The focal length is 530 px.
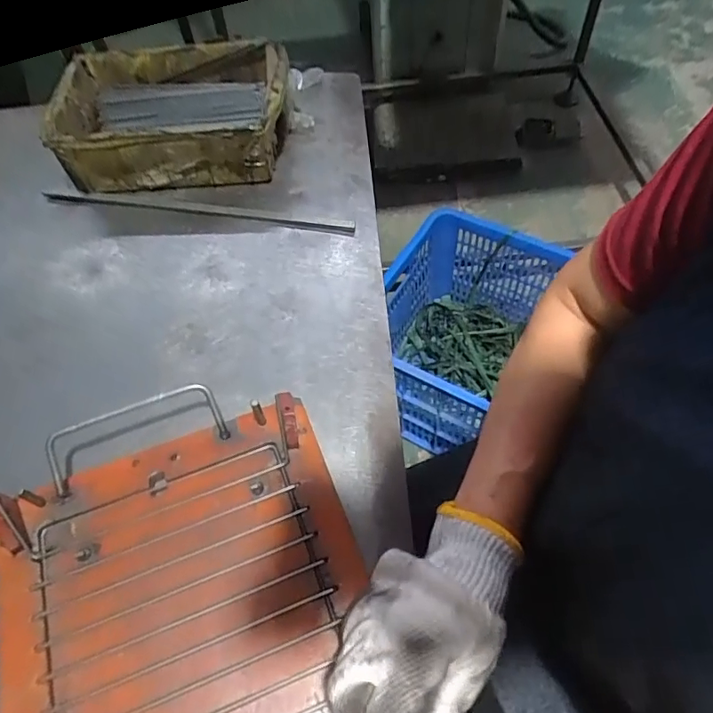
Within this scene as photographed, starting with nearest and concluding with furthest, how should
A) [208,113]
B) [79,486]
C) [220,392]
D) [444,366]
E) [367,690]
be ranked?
[367,690]
[79,486]
[220,392]
[208,113]
[444,366]

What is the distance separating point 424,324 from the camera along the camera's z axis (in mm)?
1276

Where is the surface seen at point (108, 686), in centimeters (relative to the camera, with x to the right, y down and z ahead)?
(-15.9, 21.2, 34.3)

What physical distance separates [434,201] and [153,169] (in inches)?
43.77

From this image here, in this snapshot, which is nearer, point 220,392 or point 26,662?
point 26,662

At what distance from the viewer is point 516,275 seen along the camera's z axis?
46.95 inches

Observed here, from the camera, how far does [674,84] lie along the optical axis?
5.257ft

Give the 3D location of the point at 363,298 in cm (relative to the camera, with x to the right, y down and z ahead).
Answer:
(0.7, -5.7, 52.0)

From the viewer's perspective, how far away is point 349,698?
277 millimetres

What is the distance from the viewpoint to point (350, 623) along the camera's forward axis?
0.32 meters

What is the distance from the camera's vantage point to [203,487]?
414 mm

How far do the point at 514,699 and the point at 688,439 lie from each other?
0.26 meters

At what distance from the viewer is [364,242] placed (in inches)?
21.97

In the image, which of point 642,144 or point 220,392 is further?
point 642,144

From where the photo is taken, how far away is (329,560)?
38.4cm

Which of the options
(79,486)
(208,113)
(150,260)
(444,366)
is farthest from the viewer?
(444,366)

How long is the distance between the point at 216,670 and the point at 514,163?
1.48 meters

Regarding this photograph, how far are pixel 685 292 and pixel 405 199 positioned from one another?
1340 mm

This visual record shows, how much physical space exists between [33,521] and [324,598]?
0.23m

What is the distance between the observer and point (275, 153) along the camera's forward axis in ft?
1.95

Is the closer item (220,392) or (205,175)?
(220,392)

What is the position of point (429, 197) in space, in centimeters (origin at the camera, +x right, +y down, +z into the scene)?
(21.2, -45.9, 154.5)

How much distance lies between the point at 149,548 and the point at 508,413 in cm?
27.5
